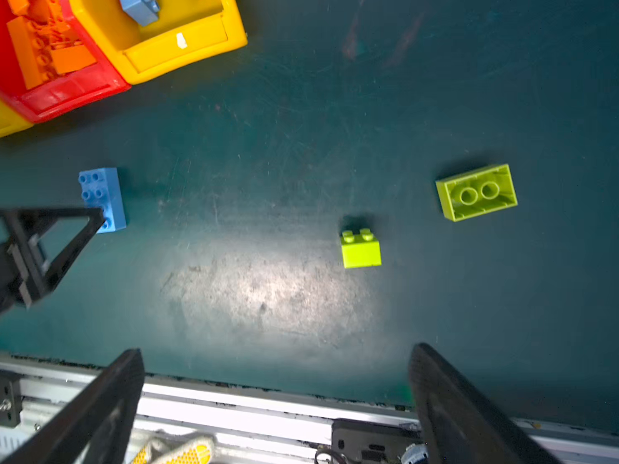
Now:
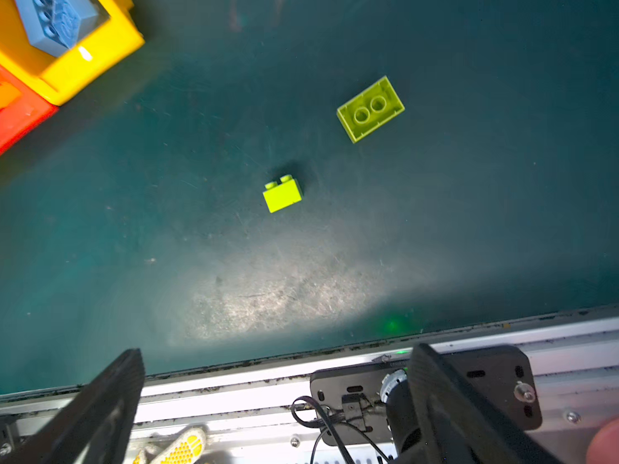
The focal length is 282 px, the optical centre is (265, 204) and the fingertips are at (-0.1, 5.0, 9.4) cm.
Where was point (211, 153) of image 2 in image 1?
[286, 179]
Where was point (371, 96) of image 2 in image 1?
[484, 180]
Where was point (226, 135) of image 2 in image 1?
[308, 166]
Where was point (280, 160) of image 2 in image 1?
[359, 209]
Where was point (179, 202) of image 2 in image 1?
[240, 219]
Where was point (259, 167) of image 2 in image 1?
[334, 209]
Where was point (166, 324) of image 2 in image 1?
[197, 333]
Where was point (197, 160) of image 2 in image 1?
[269, 183]
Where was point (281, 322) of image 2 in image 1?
[318, 365]
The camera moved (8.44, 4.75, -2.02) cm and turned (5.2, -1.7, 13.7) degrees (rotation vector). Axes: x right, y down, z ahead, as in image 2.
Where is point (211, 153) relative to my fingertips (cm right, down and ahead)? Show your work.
Match in image 1: (286, 179)
Lens distortion: small
Without the rotation = (286, 179) rotated by (-5.2, 1.7, -13.7) degrees = (291, 199)
Shift in x = 291 - 211 = 80 px
Pixels from centre = 291 - 265 = 26 px
Depth = (focal length × move right - pixels from centre × move ahead) / shift = (282 × 8.44 - 26 × (-2.02)) / 80 = (2380.08 - (-52.52)) / 80 = 2432.6 / 80 = 30.4 cm
Right of the camera ≈ -5.8 cm
Down from the camera ≈ -5.2 cm
Offset = (right, down, depth) - fingertips = (-5.8, -5.2, 30.4) - (-0.1, 5.0, 9.4) = (-5.7, -10.2, 21.0) cm
Between the fingers? no
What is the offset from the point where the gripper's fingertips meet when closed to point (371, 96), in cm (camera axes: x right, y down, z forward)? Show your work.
Match in image 1: (484, 180)
Lens distortion: small
Without the rotation = (484, 180) rotated by (-5.2, 1.7, -13.7) degrees = (486, 152)
Shift in x = 486 - 371 = 115 px
Pixels from centre = 486 - 265 = 221 px
Depth = (focal length × move right - pixels from centre × move ahead) / shift = (282 × 8.44 - 221 × (-2.02)) / 115 = (2380.08 - (-446.42)) / 115 = 2826.5 / 115 = 24.6 cm
Right of the camera ≈ 9.2 cm
Down from the camera ≈ -8.7 cm
Offset = (right, down, depth) - fingertips = (9.2, -8.7, 24.6) - (-0.1, 5.0, 9.4) = (9.3, -13.7, 15.2) cm
Between the fingers? no
